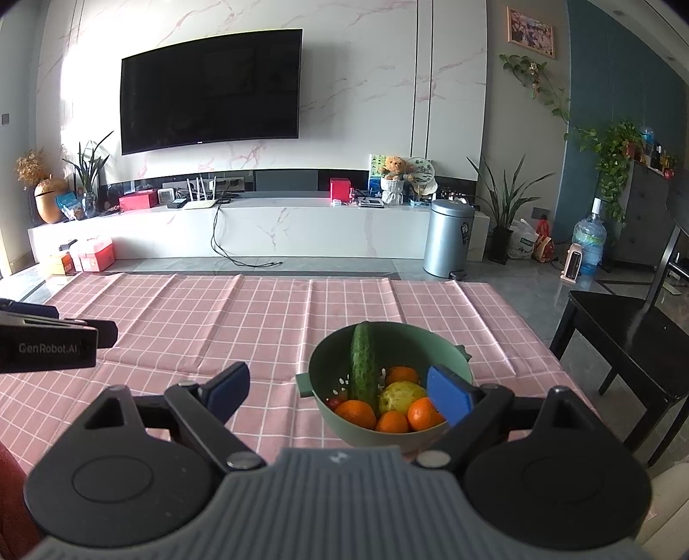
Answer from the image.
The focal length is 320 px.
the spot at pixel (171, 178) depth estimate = 1.85m
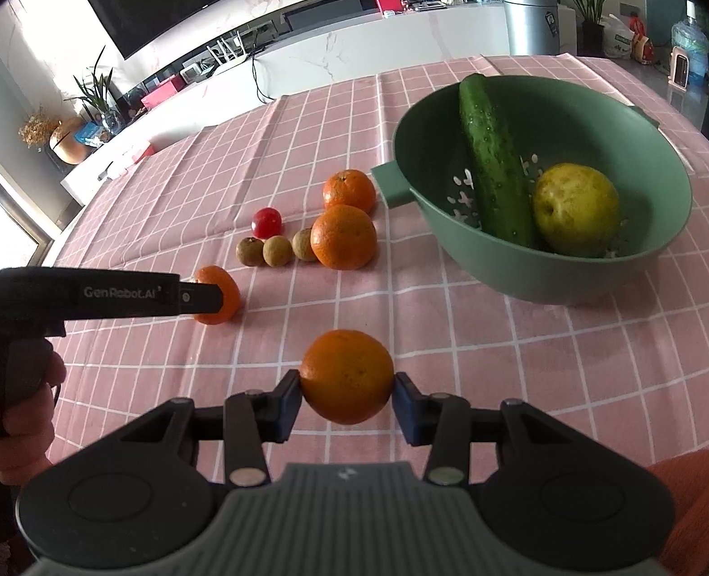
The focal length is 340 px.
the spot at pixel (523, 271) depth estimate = 0.14m
